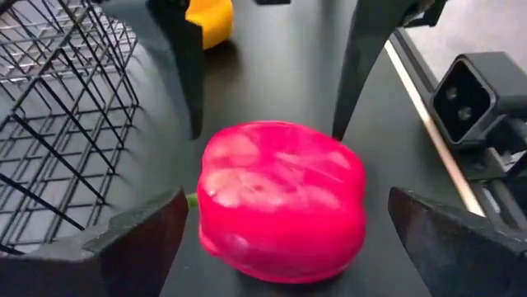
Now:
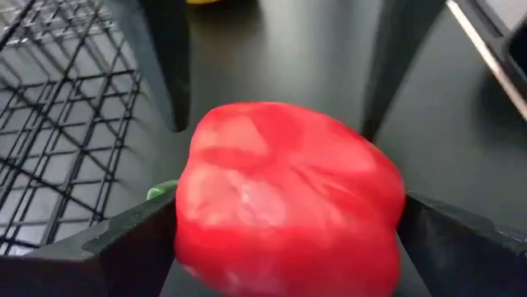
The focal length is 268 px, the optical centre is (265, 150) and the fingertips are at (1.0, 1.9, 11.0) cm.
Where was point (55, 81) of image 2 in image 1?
[56, 114]
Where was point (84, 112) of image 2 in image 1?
[81, 143]
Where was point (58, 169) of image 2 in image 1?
[55, 193]
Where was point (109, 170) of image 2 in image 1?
[100, 194]
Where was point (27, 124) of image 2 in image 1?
[28, 153]
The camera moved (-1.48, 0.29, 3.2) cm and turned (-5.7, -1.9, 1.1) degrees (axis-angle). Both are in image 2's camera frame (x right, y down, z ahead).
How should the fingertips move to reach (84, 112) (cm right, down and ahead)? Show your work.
In image 1: (81, 143)
Lens distortion: small
With the camera's turn undone = (81, 143) rotated by (5.7, 1.9, -1.1) degrees = (92, 120)
Parallax in x = 92 − 84 = 8 px, too small to triangulate
Depth by eye ≈ 21.0 cm
Right of the camera ≈ -14.4 cm
Down from the camera ≈ -3.0 cm
From the fingertips = (right, down, depth) − fingertips = (-14.4, -3.0, 21.0) − (1.0, 1.9, 11.0) = (-15.4, -4.9, 10.0) cm
Between the fingers? no
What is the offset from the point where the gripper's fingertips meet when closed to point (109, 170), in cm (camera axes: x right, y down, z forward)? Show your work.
In image 1: (100, 194)
Lens distortion: small
With the camera's turn undone = (100, 194) rotated by (5.7, 1.9, -1.1) degrees = (114, 169)
Parallax in x = 114 − 109 = 5 px, too small to triangulate
Depth by eye ≈ 17.7 cm
Right of the camera ≈ -10.5 cm
Down from the camera ≈ 1.3 cm
From the fingertips = (right, down, depth) − fingertips = (-10.5, 1.3, 17.7) − (1.0, 1.9, 11.0) = (-11.5, -0.6, 6.7) cm
Between the fingers? no
